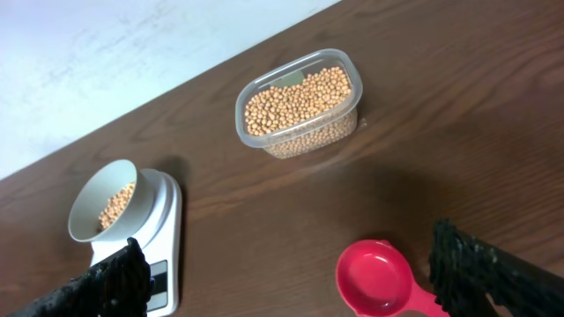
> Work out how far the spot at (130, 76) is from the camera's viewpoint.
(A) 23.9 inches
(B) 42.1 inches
A
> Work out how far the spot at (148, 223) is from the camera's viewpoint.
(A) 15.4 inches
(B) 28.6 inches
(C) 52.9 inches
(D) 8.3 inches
A
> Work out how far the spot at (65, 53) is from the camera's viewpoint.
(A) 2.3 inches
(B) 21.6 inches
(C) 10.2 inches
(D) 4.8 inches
B
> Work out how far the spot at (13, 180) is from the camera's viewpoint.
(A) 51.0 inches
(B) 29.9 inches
B
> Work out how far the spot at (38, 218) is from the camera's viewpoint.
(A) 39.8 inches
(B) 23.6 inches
B
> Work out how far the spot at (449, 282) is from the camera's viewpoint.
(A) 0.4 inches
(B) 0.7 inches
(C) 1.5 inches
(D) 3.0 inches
D
